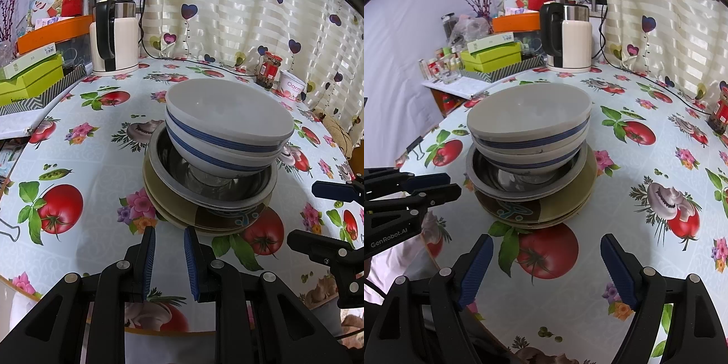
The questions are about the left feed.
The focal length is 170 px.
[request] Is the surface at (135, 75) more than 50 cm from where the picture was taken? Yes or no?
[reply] No
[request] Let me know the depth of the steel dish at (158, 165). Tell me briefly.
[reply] 14.0 cm from the camera.
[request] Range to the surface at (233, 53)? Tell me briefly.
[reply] Depth: 51.5 cm.
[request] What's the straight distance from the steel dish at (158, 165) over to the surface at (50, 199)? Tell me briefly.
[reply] Approximately 14.8 cm.
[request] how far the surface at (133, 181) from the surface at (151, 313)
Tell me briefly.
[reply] roughly 14.5 cm
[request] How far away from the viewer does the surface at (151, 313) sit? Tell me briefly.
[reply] Roughly 12.0 cm.
